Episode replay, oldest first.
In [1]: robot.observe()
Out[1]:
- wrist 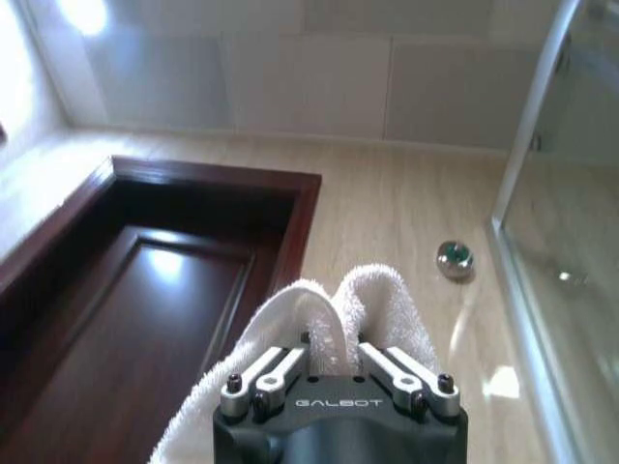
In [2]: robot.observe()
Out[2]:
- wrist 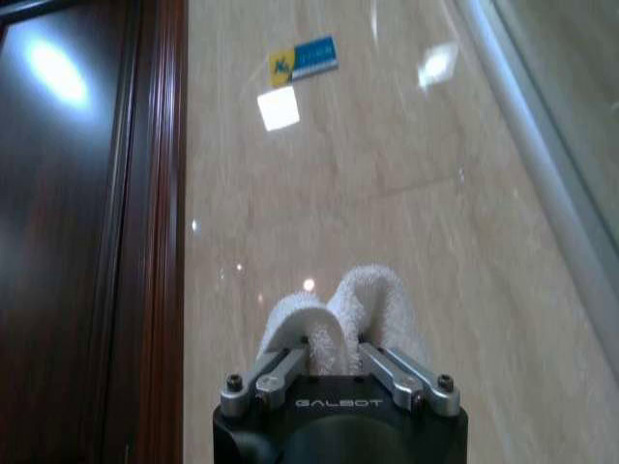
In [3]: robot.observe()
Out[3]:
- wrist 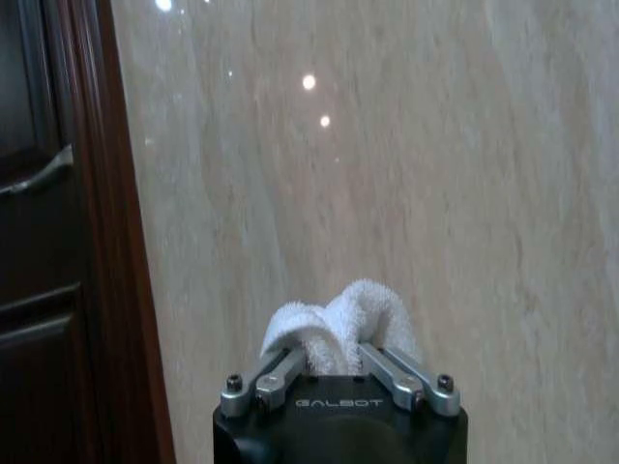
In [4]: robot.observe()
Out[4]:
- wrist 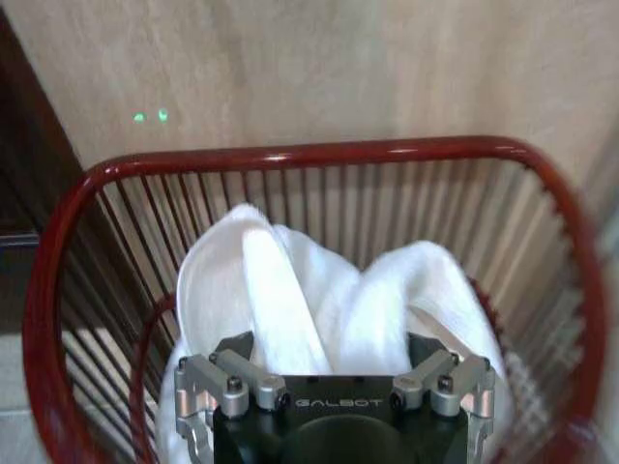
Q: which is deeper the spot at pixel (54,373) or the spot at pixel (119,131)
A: spot at pixel (119,131)
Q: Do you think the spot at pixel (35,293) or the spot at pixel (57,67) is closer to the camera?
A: spot at pixel (35,293)
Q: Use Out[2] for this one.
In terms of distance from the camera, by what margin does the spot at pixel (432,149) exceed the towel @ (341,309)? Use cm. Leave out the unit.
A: 30.4
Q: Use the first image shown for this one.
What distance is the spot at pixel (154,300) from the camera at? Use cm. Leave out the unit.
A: 95.3
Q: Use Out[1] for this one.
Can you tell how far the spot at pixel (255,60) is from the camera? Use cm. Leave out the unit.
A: 115.5
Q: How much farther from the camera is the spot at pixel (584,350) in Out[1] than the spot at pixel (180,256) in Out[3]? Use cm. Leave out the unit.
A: 21.6
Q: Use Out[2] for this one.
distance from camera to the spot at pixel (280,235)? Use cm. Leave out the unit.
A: 47.1
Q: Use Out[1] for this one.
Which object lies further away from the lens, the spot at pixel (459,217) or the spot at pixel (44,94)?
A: spot at pixel (44,94)
